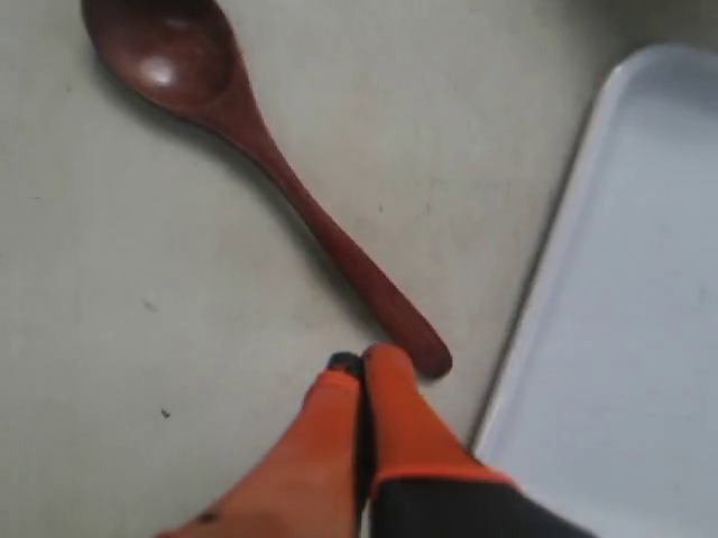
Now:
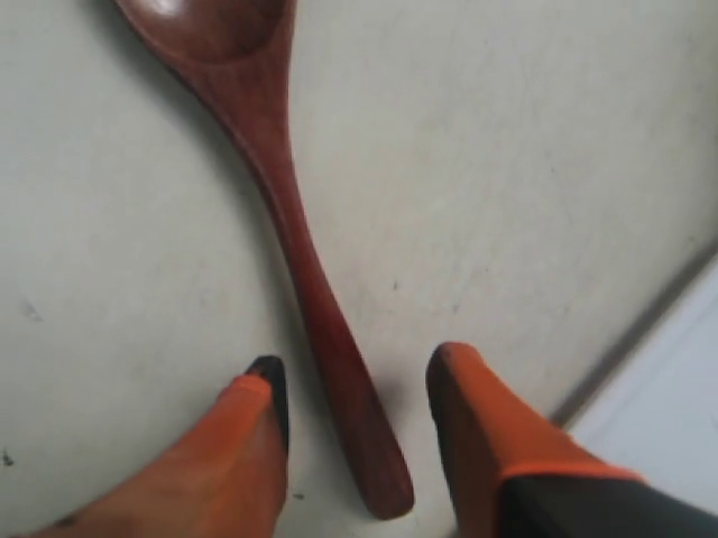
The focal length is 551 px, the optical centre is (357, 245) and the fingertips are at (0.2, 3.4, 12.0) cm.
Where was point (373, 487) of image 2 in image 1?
[415, 352]
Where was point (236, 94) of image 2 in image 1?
[225, 117]
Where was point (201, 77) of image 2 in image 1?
[201, 115]
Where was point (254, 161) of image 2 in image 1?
[251, 155]
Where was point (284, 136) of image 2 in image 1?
[263, 129]
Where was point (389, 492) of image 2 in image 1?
[429, 352]
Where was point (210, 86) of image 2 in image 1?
[208, 118]
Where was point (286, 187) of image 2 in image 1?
[278, 163]
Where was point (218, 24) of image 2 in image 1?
[198, 78]
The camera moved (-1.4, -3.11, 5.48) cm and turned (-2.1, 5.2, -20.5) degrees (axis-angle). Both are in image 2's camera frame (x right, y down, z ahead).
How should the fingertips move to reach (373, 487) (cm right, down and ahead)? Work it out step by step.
In image 1: (415, 352)
Lens distortion: small
With the camera's turn undone = (415, 352) rotated by (2.1, -5.2, 20.5) degrees = (328, 336)
Parallax in y = 336 - 487 = -151 px
Pixels from centre = 336 - 245 = 91 px
Depth = (focal length * move down - pixels from centre * move ahead) / parallax = (551 * (-3.11) - 91 * 5.48) / (-151) = (-1713.61 - 498.68) / (-151) = -2212.29 / (-151) = 14.7 cm
Right of the camera = (x - centre x) * depth / focal length = (373 - 357) * 14.7 / 551 = 0.4 cm
Down from the camera = (y - centre y) * depth / focal length = (487 - 245) * 14.7 / 551 = 6.5 cm
Offset = (right, down, depth) - fingertips = (0.4, 6.5, 14.7) - (0.2, 3.4, 12.0) = (0.2, 3.1, 2.7) cm
Between the fingers? no
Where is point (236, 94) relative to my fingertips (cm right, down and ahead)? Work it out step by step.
In image 1: (225, 117)
Lens distortion: small
With the camera's turn undone = (225, 117) rotated by (2.1, -5.2, 20.5) degrees = (229, 44)
Parallax in y = 44 - 94 = -50 px
Pixels from centre = 44 - 245 = -201 px
Depth = (focal length * move down - pixels from centre * move ahead) / parallax = (551 * (-3.11) - (-201) * 5.48) / (-50) = (-1713.61 - (-1101.48)) / (-50) = -612.13 / (-50) = 12.2 cm
Right of the camera = (x - centre x) * depth / focal length = (236 - 357) * 12.2 / 551 = -2.7 cm
Down from the camera = (y - centre y) * depth / focal length = (94 - 245) * 12.2 / 551 = -3.3 cm
Offset = (right, down, depth) - fingertips = (-2.7, -3.3, 12.2) - (0.2, 3.4, 12.0) = (-2.9, -6.7, 0.2) cm
Between the fingers? no
